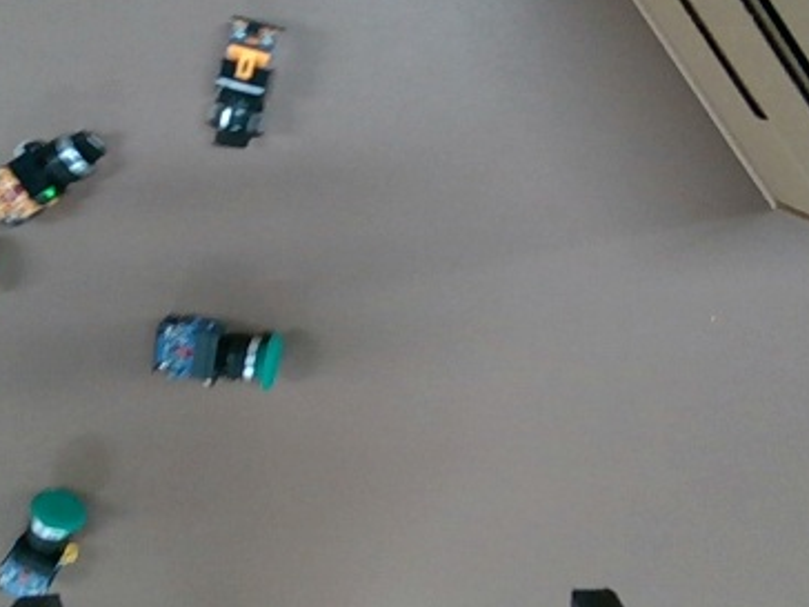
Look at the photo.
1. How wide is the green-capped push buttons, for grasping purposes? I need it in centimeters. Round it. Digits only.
4
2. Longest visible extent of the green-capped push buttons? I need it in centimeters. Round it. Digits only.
8
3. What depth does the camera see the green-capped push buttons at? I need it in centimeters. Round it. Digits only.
55
